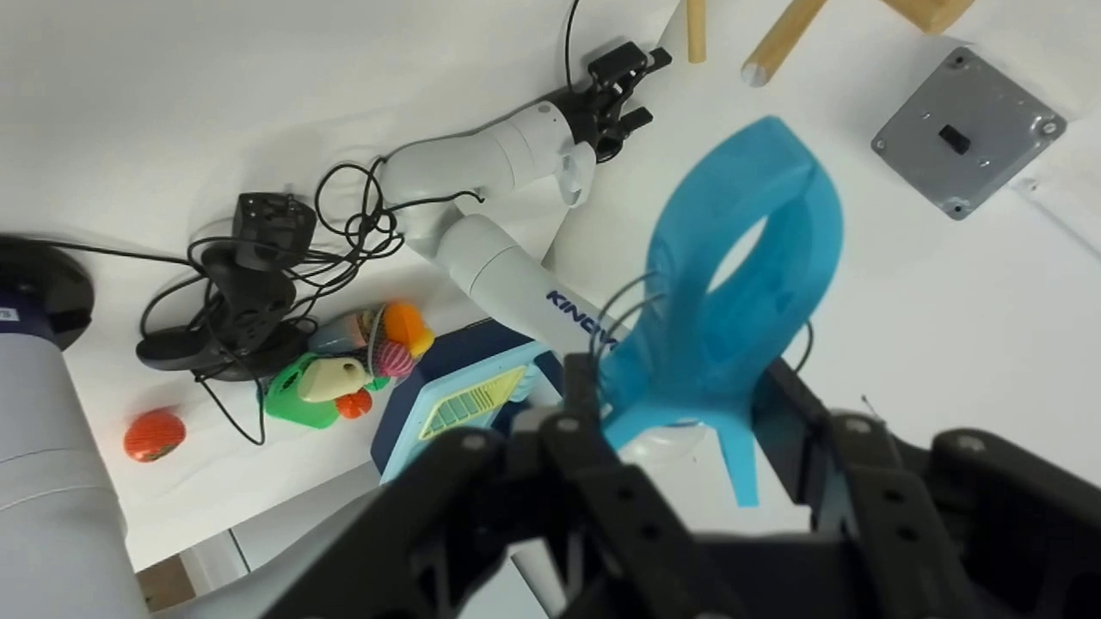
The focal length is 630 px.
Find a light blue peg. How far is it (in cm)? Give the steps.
Position in the image: (687, 361)
Edge pixels: (683, 419), (783, 123)
Size in pixels = √((783 - 683)² + (419 - 123)²) = 312 px
Physical size ≈ 7.3 cm
Depth = focal length · physical size / size in pixels = 630 · 7.3 / 312 = 14.7 cm
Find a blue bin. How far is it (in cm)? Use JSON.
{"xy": [431, 403], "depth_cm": 99.1}
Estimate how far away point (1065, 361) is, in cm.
57.1
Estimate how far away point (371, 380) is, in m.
0.865
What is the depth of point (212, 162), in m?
0.521
